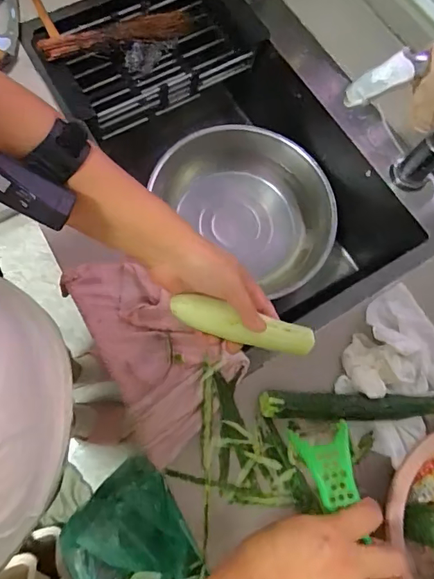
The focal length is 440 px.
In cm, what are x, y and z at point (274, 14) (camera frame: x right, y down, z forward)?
(10.5, -52.0, 76.8)

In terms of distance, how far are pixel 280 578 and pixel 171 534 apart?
23.3 cm

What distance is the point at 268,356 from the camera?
0.60m

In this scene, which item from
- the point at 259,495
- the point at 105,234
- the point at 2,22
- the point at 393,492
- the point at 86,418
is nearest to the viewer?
the point at 105,234

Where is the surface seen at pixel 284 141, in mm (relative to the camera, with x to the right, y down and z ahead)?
(119, -274, 774)

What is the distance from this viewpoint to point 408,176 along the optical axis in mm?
656

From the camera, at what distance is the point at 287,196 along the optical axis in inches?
31.86

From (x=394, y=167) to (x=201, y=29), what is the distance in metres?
0.44

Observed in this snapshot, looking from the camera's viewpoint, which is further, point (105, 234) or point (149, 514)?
point (149, 514)

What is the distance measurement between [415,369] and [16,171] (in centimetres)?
51.2

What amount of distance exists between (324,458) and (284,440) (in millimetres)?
95

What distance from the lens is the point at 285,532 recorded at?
0.40 m

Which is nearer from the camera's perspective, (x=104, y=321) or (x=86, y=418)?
(x=104, y=321)

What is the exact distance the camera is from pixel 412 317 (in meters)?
0.61

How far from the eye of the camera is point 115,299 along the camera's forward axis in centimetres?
57.6

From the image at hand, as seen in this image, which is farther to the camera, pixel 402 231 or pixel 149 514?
pixel 402 231

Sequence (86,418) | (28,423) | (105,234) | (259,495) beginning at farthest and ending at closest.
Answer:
(86,418)
(259,495)
(105,234)
(28,423)

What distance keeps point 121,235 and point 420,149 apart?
45.2 centimetres

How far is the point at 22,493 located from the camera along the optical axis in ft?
1.11

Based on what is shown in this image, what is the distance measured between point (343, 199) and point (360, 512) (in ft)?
1.72

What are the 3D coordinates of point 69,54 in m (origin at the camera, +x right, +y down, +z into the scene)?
(-0.245, -0.390, 0.658)

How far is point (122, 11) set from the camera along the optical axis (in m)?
0.72

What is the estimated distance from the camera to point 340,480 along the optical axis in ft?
1.48
